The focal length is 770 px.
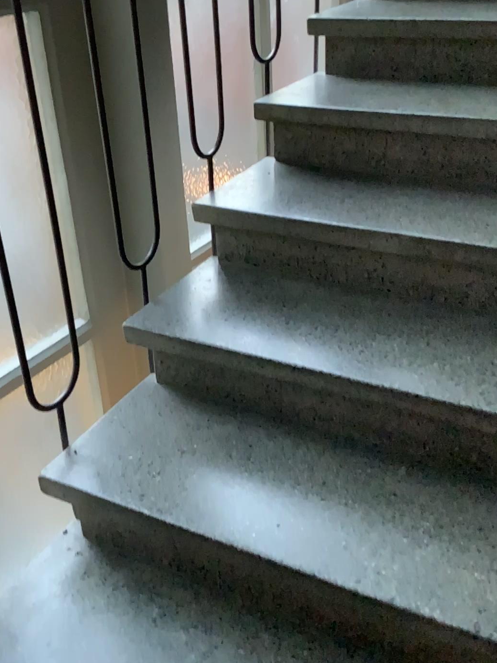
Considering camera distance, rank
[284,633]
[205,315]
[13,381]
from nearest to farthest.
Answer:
[284,633] → [205,315] → [13,381]

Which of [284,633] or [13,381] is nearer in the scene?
[284,633]

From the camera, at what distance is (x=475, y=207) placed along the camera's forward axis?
1.67 meters

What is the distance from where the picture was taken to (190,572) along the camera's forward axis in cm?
140

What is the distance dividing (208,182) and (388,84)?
1.82 feet

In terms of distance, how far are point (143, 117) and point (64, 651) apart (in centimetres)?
103

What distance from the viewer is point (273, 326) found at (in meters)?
1.57

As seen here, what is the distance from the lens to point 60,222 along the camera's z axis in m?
1.95

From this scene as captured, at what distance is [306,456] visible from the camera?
57.2 inches

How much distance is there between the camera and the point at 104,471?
1.43m

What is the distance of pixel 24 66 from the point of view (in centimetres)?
129

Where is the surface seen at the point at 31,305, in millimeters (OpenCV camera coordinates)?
(-557, -68, 1951)

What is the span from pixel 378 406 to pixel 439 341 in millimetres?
201

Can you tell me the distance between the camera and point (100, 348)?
2.28 meters

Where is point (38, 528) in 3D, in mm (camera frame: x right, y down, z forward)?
(-569, 534, 2102)

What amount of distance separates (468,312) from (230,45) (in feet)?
4.43

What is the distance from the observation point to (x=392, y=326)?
1545 millimetres

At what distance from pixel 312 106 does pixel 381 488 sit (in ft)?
3.20

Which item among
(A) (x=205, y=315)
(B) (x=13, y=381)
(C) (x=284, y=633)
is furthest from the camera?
(B) (x=13, y=381)

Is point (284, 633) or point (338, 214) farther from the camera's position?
point (338, 214)

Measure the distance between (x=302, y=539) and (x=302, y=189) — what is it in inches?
34.3

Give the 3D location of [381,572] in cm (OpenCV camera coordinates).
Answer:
(20, 37, 120)
